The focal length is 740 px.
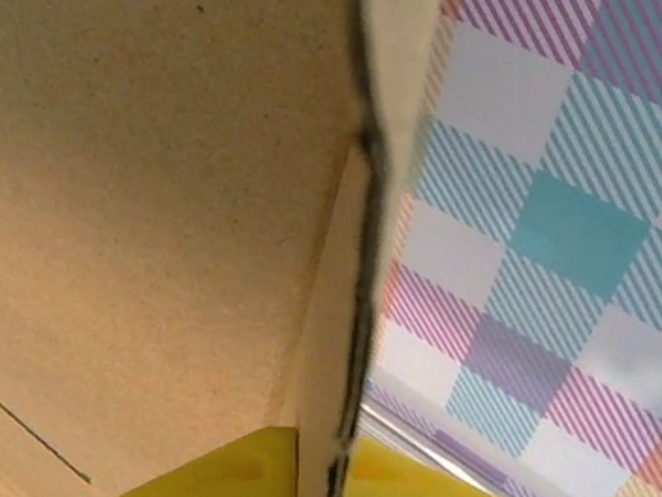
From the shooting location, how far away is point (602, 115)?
490 mm

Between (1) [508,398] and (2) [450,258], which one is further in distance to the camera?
(1) [508,398]

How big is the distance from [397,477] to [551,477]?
29.38 inches

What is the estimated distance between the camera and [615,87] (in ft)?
1.550

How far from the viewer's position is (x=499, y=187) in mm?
579

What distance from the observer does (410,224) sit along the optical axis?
2.183 ft

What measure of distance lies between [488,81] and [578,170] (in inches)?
3.51

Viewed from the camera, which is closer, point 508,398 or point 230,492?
point 230,492

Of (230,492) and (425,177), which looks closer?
(230,492)

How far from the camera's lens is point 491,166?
57.2 centimetres

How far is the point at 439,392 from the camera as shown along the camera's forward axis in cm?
79.9

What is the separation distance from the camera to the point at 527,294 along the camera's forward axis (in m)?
0.631

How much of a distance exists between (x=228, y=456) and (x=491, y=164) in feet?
1.683

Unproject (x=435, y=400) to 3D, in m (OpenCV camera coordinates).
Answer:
(0.111, 0.161, 0.811)

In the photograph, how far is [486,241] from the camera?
0.623m

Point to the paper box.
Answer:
(83,81)

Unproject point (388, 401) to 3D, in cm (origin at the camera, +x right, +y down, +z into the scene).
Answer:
(6.6, 17.6, 87.3)

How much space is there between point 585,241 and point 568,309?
7.6 cm
